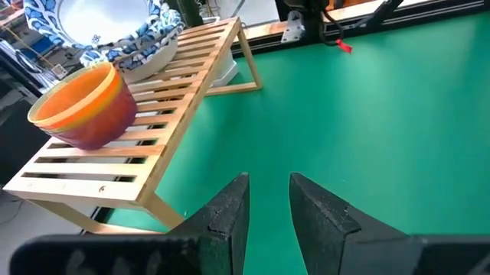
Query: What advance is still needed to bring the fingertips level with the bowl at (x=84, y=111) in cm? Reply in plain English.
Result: Close to 17.9 cm.
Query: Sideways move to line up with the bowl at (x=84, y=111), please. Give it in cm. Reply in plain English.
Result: Should be 19.7 cm left.
